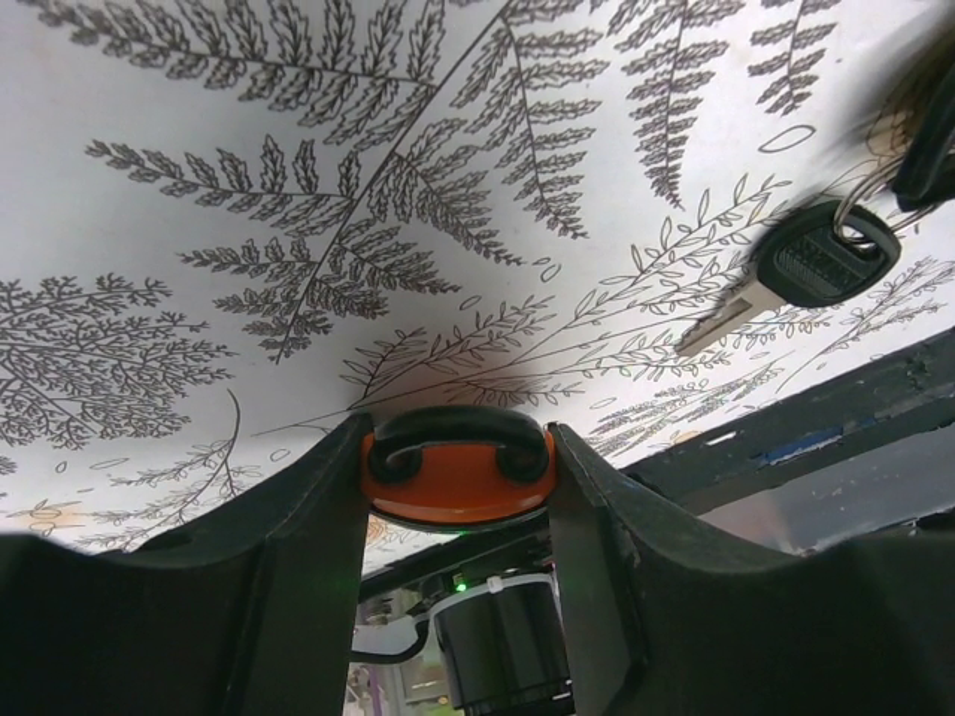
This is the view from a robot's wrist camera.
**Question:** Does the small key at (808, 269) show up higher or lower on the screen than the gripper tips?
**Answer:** The small key at (808, 269) is higher in the photo.

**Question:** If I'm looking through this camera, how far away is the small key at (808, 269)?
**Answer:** I'd say 11.8 cm.

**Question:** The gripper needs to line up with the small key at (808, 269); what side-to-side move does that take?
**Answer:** Best guess: 7.1 cm right.

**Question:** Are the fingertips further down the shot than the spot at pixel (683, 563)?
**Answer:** No.

